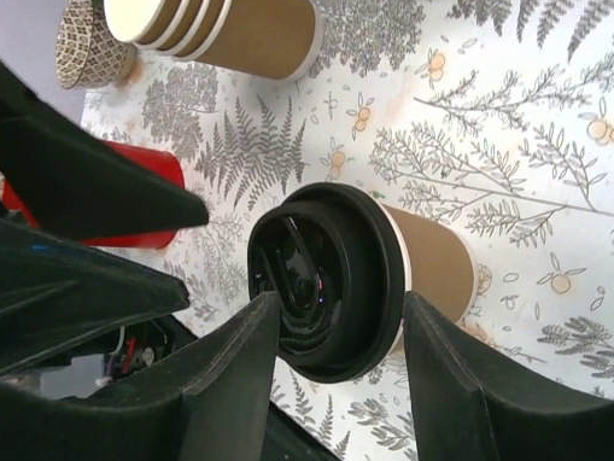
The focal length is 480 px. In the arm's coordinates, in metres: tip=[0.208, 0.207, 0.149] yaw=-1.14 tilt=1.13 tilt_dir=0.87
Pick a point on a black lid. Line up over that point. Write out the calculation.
Black lid: pixel (323, 249)
Going straight down, the gripper lands at: (517, 296)
Error right in the picture ~ -0.032 m
Error up in the picture ~ 0.020 m
Picture right, in the arm's axes = (cos(yaw), sin(yaw)) = (cos(-1.14), sin(-1.14)) = (0.418, -0.909)
Picture up, in the arm's axes = (-sin(yaw), cos(yaw)) = (0.909, 0.418)
Move = error right * picture right + error up * picture up = -0.032 * (0.418, -0.909) + 0.020 * (0.909, 0.418) = (0.005, 0.037) m
Target = tip + move = (0.208, 0.207) + (0.005, 0.037) = (0.213, 0.244) m
Distance to move = sqrt(0.005**2 + 0.037**2) = 0.037 m
Lined up before the move (within 0.02 m)? 0.037 >= 0.02, so no
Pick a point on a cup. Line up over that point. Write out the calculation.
Cup: pixel (267, 29)
Going straight down, the gripper lands at: (517, 296)
Error right in the picture ~ -0.141 m
Error up in the picture ~ 0.177 m
Picture right, in the arm's axes = (cos(yaw), sin(yaw)) = (cos(-1.14), sin(-1.14)) = (0.418, -0.909)
Picture up, in the arm's axes = (-sin(yaw), cos(yaw)) = (0.909, 0.418)
Move = error right * picture right + error up * picture up = -0.141 * (0.418, -0.909) + 0.177 * (0.909, 0.418) = (0.102, 0.202) m
Target = tip + move = (0.208, 0.207) + (0.102, 0.202) = (0.310, 0.409) m
Distance to move = sqrt(0.102**2 + 0.202**2) = 0.226 m
Lined up before the move (within 0.02 m)? 0.226 >= 0.02, so no
